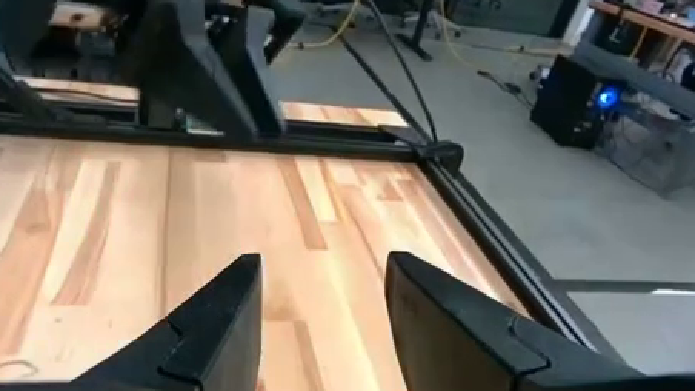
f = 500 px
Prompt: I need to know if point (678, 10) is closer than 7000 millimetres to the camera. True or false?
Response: true

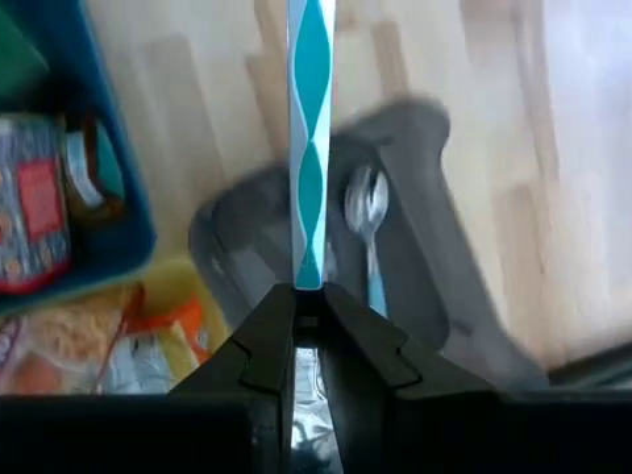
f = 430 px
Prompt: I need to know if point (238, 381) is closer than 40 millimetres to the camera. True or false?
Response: false

